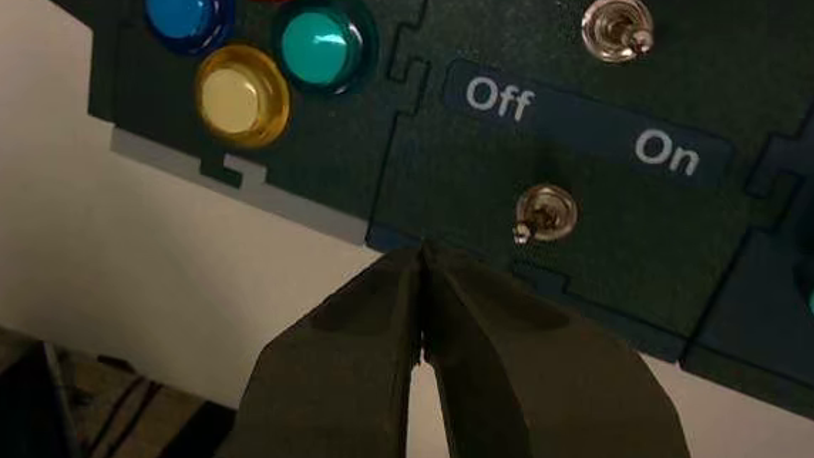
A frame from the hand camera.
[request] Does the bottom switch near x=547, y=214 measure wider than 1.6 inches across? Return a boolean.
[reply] False
